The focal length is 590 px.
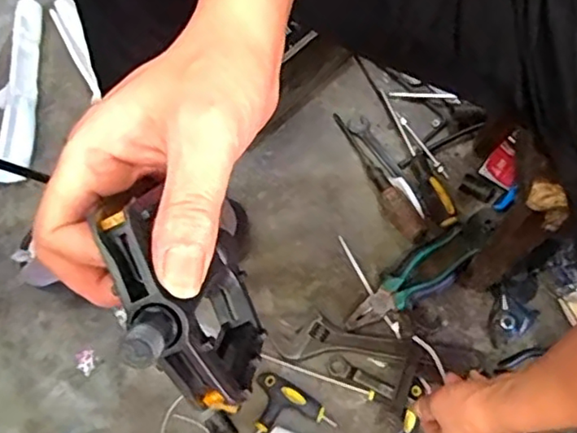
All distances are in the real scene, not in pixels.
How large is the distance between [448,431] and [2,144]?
663mm

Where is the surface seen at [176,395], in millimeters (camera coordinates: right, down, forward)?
(-129, 206, 685)

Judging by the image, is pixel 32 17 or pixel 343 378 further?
pixel 32 17

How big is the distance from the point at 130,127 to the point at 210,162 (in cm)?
3.9

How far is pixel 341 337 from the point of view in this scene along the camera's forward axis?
0.701 m

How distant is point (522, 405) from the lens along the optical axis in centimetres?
44.6

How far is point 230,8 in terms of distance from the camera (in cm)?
26.3

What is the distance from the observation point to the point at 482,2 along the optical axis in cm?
39.9

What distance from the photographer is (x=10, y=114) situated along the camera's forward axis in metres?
0.816

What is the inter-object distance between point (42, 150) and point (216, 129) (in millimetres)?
688

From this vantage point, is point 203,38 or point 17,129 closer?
point 203,38

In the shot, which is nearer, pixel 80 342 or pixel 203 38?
pixel 203 38

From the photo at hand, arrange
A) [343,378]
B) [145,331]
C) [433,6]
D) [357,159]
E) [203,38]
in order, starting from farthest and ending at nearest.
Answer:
[357,159], [343,378], [433,6], [203,38], [145,331]

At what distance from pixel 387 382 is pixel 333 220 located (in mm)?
213

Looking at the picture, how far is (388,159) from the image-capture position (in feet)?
2.631

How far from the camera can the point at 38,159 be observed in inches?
32.68

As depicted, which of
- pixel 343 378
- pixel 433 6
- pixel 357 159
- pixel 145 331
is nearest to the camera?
pixel 145 331

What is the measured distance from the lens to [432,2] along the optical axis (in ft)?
1.326

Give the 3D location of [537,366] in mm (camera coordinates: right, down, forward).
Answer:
(184, 111, 437)

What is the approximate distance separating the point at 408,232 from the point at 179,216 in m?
0.546

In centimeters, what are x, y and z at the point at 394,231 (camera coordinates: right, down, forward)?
(13.6, 1.9, 76.1)

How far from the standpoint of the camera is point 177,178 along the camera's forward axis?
0.223 metres

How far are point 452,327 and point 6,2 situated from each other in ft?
2.580
